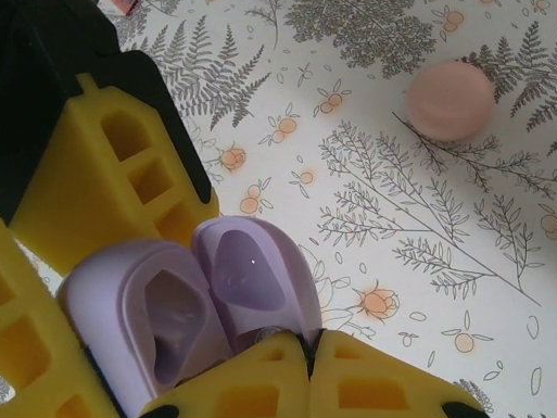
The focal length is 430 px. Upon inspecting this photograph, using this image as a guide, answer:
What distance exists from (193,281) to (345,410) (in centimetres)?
3.8

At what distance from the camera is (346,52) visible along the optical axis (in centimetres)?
29.4

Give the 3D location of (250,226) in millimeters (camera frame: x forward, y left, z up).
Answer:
(82, 5, -3)

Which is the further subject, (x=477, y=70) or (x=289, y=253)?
(x=477, y=70)

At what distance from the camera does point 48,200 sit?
0.311 ft

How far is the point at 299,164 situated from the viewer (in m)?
0.279

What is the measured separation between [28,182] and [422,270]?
19.5 centimetres

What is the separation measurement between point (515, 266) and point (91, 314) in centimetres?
20.9

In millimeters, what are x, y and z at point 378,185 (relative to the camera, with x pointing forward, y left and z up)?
(255, -61, 15)

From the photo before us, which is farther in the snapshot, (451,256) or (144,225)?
(451,256)

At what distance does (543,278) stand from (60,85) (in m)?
0.224

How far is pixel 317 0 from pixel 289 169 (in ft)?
0.466

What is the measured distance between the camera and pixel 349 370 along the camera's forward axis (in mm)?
73

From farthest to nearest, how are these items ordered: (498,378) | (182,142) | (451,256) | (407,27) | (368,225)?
(407,27) → (368,225) → (451,256) → (498,378) → (182,142)

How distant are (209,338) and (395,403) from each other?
38 millimetres

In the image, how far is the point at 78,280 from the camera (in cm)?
7.7

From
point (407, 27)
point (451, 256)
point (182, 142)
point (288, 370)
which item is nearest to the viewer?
point (288, 370)

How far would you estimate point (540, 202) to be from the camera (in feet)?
0.717

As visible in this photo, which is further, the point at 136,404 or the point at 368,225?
the point at 368,225

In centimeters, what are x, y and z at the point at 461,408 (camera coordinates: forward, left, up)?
(6.1, -2.7, -2.9)

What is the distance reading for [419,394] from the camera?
0.065m

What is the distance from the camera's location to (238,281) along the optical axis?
88 mm

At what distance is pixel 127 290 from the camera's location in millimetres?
73
